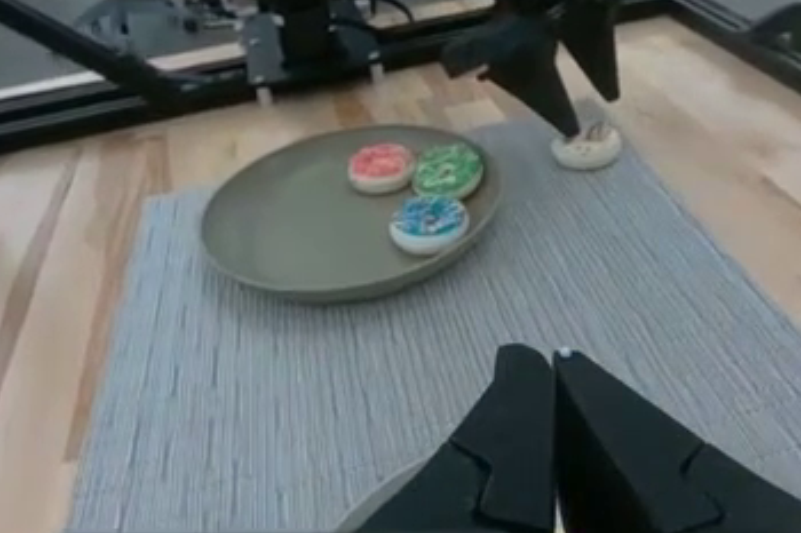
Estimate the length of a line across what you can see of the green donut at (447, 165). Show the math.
Physical span ≈ 4.7 cm
Edge pixels: (415, 171), (481, 171)
Span in the image = 481 - 415 = 66 px
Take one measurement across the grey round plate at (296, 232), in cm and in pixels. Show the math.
Physical span ≈ 19.4 cm
Edge pixels: (201, 240), (499, 191)
Span in the image = sqrt((499 - 201)^2 + (240 - 191)^2) = 302 px
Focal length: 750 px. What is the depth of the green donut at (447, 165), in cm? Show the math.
Distance from the camera = focal length * physical span / span in the image = 750 * 4.7 / 66 = 53.4 cm
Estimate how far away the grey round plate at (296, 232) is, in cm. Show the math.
Distance from the camera = focal length * physical span / span in the image = 750 * 19.4 / 302 = 48.2 cm
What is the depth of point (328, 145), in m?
0.561
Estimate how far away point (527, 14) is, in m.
0.485
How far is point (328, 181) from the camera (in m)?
0.541
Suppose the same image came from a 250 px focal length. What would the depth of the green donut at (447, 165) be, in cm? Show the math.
Distance from the camera = focal length * physical span / span in the image = 250 * 4.7 / 66 = 17.8 cm
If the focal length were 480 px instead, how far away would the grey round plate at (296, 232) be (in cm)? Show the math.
Distance from the camera = focal length * physical span / span in the image = 480 * 19.4 / 302 = 30.8 cm
